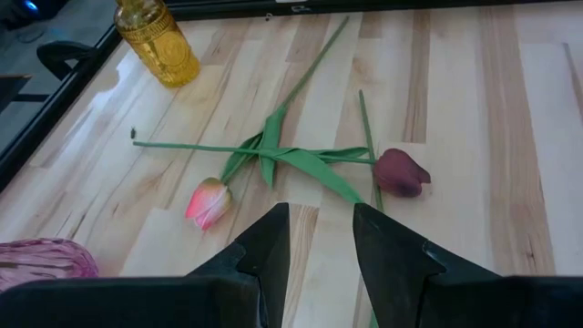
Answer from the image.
Input: A point one quarter of the way from the dark red tulip seen at <401, 173> toward the pink tulip seen at <209, 202> lies on which side of the dark red tulip seen at <401, 173>, right or left?
A. right B. left
Output: B
Input: If this photo were flipped top-to-bottom, would the pink tulip seen at <209, 202> appear to the left or right of the dark red tulip seen at <401, 173>?
A. right B. left
Output: B
